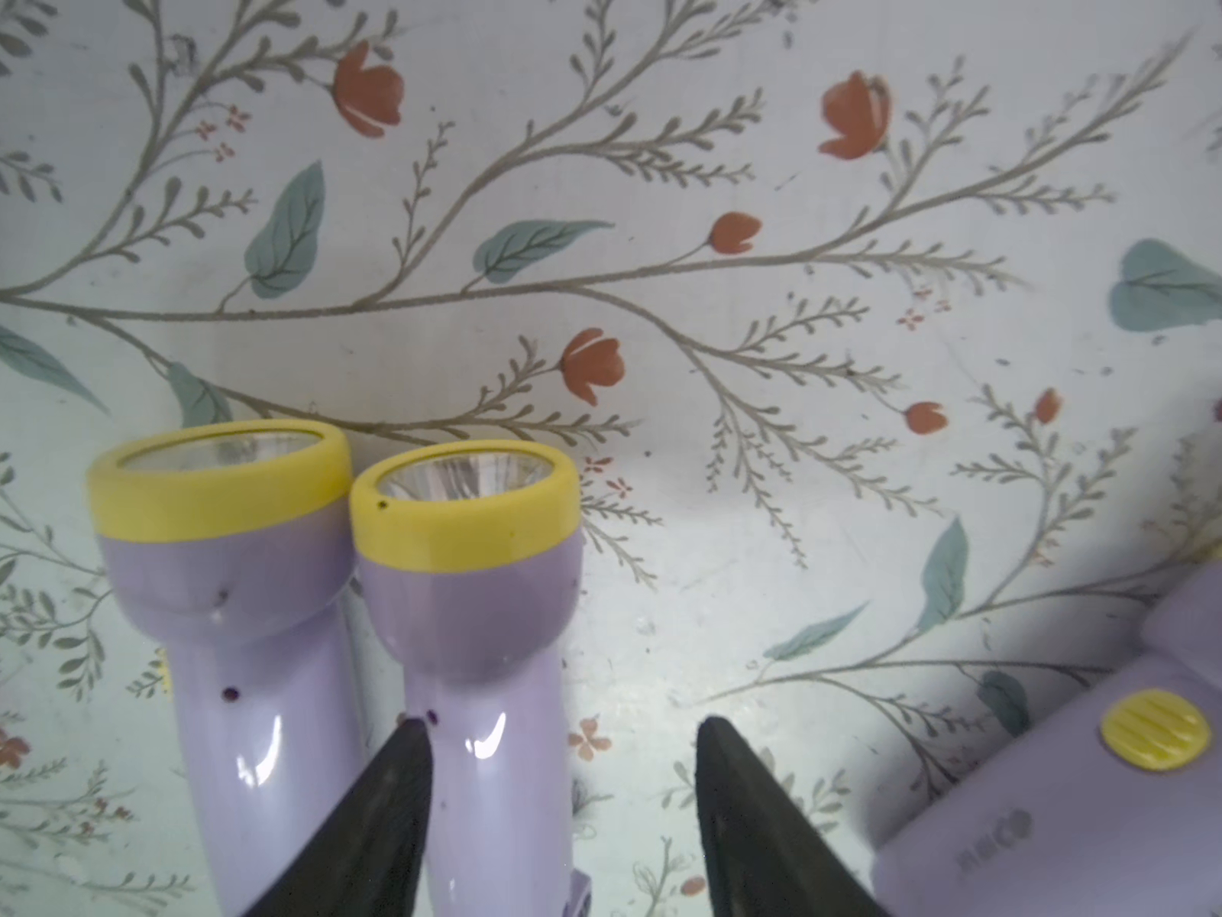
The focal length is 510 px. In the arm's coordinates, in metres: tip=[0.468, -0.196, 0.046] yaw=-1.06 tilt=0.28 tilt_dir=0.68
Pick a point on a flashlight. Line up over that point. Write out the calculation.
Flashlight: at (218, 504)
Spot straight below the gripper: (580, 631)
Error right in the image ≈ -0.061 m
Error up in the image ≈ 0.043 m
Image right, in the arm's axes = (cos(yaw), sin(yaw)) = (cos(-1.06), sin(-1.06)) = (0.489, -0.872)
Image up, in the arm's axes = (-sin(yaw), cos(yaw)) = (0.872, 0.489)
Move = error right × image right + error up × image up = -0.061 × (0.489, -0.872) + 0.043 × (0.872, 0.489) = (0.008, 0.074) m
Target = tip + move = (0.468, -0.196) + (0.008, 0.074) = (0.476, -0.122) m
Distance to move = √(0.008² + 0.074²) = 0.074 m
Already lined up (within 0.02 m)? 0.074 ≥ 0.02, so no
